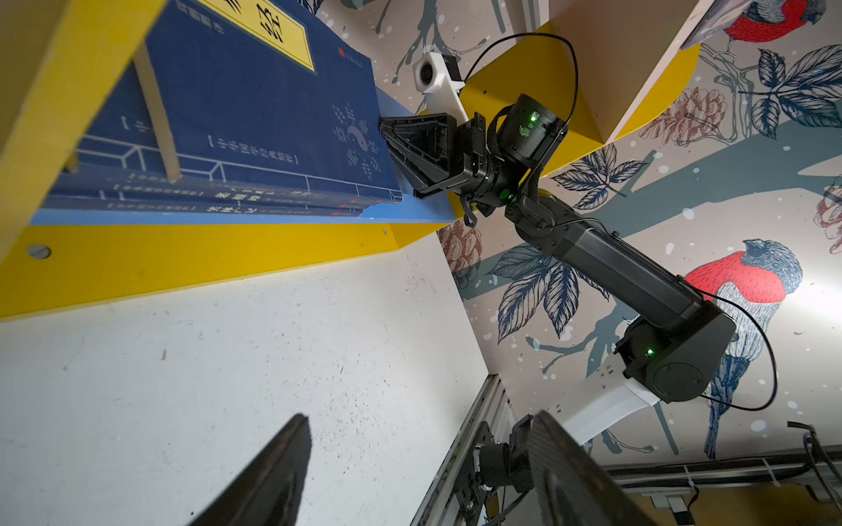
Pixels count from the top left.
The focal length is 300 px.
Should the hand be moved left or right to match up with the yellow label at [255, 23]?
left
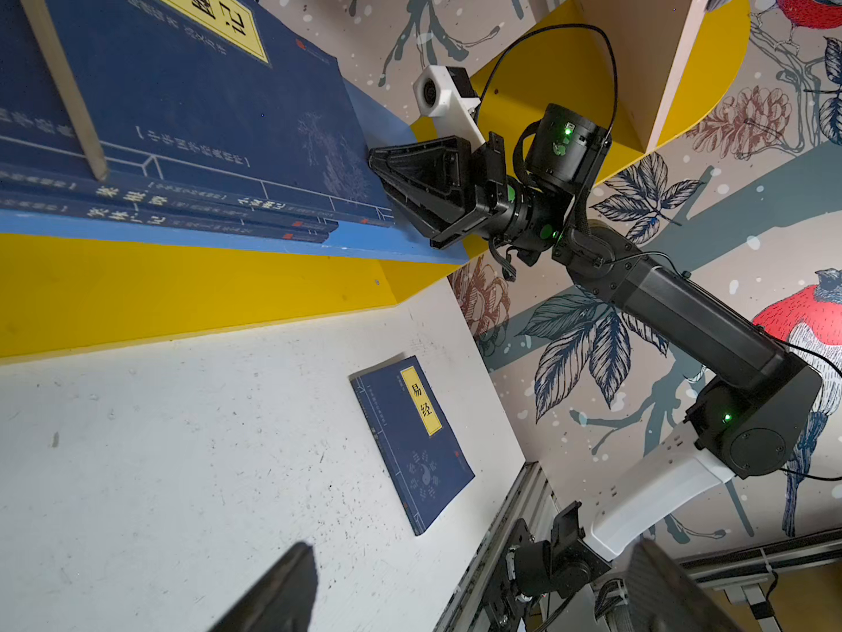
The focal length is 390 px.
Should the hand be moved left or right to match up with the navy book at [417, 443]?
left
